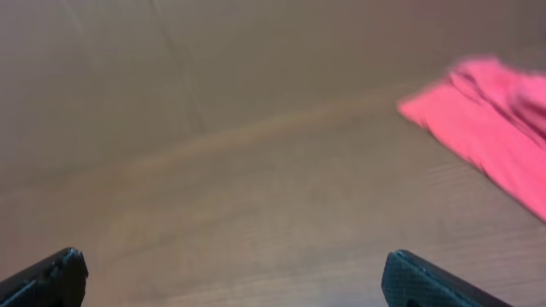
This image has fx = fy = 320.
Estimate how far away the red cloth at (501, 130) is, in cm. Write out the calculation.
Actual span ≈ 14.1 cm
Opposite edges: (475, 165), (542, 75)
Span in pixels = sqrt((542 - 475)^2 + (165 - 75)^2) = 112 px
Depth = focal length * actual span / span in pixels = 320 * 14.1 / 112 = 40.3 cm
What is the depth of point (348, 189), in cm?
41.0
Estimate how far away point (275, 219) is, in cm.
40.5
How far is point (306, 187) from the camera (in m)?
0.437
